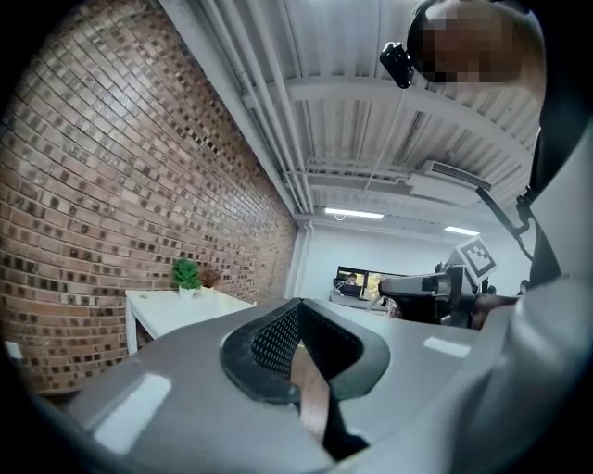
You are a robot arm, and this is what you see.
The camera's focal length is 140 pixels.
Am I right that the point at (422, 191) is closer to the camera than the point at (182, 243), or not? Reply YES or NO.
NO.
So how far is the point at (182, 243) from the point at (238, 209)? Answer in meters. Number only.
0.72
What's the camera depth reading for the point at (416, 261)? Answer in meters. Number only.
3.27
